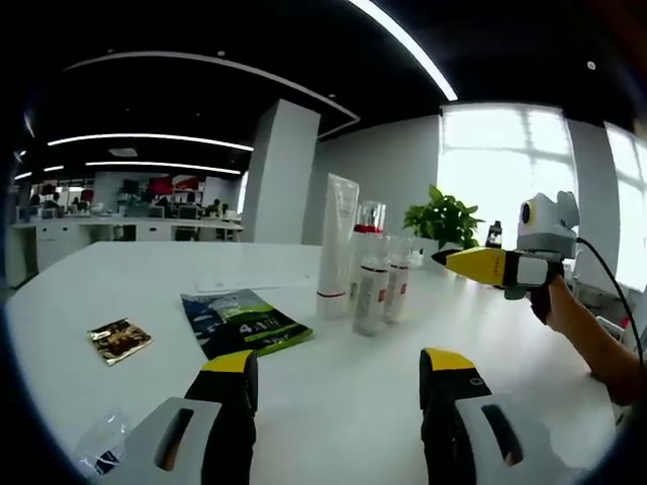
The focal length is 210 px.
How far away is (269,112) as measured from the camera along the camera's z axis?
2.406m

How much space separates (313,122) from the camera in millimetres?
2598

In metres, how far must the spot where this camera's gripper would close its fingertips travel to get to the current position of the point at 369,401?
0.071

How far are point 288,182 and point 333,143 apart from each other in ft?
3.963

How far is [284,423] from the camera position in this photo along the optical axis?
0.342 feet

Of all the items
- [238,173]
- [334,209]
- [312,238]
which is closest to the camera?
[334,209]

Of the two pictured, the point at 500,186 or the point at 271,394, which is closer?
the point at 271,394

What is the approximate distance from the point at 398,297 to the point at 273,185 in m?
2.450

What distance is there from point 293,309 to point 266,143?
8.598ft

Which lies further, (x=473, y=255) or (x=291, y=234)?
(x=291, y=234)

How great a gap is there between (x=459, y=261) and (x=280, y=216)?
2.546 metres

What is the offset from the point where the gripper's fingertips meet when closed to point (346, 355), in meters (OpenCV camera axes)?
(0.015, 0.052, 0.077)

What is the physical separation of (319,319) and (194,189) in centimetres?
509.5

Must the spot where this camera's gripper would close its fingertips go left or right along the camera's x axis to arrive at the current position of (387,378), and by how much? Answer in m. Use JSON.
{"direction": "right", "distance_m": 0.052}

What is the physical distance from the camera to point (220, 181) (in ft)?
14.190

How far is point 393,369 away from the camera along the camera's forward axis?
18.2cm

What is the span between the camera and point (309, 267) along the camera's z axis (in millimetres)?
593

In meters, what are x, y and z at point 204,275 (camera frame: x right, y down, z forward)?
(-0.255, 0.042, 0.368)

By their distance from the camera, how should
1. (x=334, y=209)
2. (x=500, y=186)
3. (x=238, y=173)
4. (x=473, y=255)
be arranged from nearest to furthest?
(x=473, y=255) → (x=334, y=209) → (x=500, y=186) → (x=238, y=173)

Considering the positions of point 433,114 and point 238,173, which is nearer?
point 433,114

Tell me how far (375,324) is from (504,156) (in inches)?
97.57

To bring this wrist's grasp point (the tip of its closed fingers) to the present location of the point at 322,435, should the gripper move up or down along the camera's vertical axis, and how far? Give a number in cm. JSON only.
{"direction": "down", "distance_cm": 6.4}

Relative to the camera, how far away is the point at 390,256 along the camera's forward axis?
0.250 metres

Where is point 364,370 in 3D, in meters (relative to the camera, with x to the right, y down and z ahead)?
(0.029, 0.108, 0.178)

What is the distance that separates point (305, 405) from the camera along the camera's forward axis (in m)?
0.125

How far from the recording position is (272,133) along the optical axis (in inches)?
89.51

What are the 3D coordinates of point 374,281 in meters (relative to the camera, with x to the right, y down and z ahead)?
(0.045, 0.030, 0.232)
